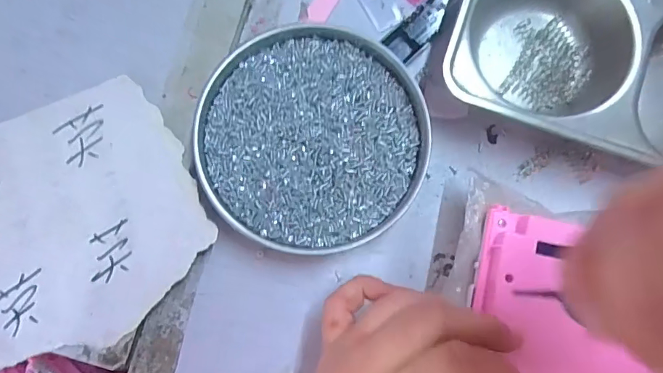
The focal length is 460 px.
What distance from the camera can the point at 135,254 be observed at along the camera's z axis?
0.900 feet

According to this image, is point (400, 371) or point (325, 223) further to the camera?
point (325, 223)

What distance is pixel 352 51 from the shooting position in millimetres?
289

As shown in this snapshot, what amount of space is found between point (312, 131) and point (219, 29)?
0.296 ft

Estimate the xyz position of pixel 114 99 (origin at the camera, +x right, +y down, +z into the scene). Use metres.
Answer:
(-0.135, -0.054, 0.288)

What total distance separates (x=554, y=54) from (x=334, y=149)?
15.8cm

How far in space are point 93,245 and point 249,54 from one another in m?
0.148

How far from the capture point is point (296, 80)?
29.0 centimetres

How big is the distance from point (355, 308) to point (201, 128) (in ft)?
0.452

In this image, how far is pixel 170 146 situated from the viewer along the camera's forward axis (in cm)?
28.2

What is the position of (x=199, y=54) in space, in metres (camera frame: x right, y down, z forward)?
(-0.085, -0.084, 0.296)

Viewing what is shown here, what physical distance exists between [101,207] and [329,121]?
0.481ft

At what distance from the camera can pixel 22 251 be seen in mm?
274

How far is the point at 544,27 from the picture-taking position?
0.305 meters

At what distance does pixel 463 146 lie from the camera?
300 millimetres

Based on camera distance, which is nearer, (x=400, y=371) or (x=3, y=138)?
(x=400, y=371)

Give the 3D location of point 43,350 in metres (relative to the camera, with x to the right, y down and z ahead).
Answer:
(-0.167, 0.095, 0.269)

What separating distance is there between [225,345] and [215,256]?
0.176 ft

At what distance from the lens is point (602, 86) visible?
28.9 centimetres

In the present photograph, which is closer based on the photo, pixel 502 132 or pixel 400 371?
pixel 400 371

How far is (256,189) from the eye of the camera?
0.277 meters
